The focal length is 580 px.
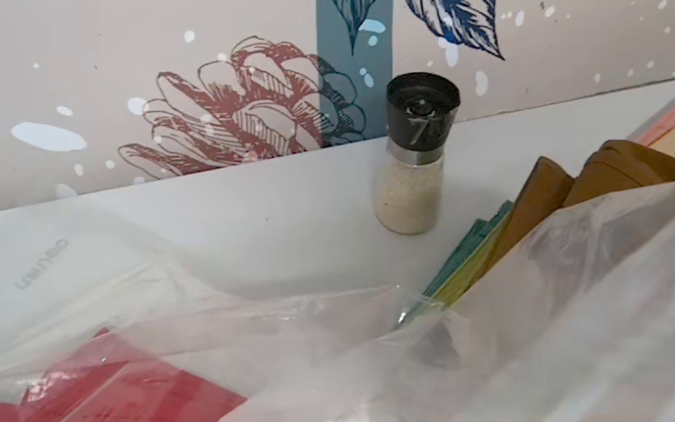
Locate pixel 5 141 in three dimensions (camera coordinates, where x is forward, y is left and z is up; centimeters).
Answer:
(56.9, 32.6, 6.3)

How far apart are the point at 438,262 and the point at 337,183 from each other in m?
0.14

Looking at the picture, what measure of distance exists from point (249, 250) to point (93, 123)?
0.673 ft

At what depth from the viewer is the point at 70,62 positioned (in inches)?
21.60

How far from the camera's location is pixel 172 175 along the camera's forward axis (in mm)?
645

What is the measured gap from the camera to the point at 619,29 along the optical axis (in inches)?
29.27

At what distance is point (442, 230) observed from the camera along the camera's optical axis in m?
0.57

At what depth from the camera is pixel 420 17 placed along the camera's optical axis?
64.6 centimetres

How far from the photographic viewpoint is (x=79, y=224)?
56.3 cm

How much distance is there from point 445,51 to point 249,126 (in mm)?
236

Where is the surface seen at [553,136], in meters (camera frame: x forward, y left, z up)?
(0.678, -0.243, 0.076)

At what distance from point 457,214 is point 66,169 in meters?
0.40

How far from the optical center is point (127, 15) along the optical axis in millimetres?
543

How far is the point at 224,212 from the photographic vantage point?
0.58 metres

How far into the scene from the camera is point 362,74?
0.66m

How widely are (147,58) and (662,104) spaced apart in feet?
1.96

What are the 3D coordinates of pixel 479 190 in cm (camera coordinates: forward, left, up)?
(61.2, -14.5, 1.8)
